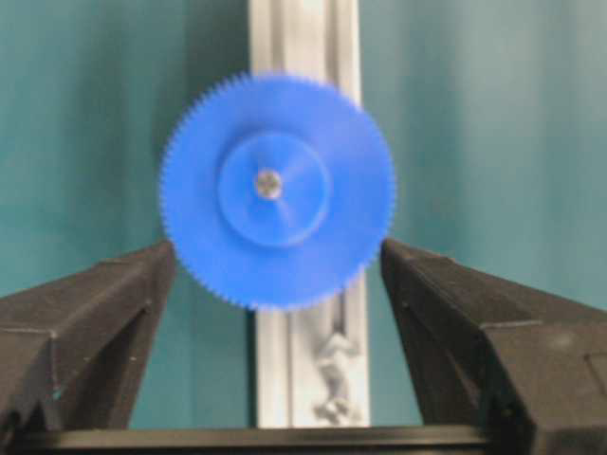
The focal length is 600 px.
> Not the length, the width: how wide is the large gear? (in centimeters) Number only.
12.5
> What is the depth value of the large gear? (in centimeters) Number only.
29.1
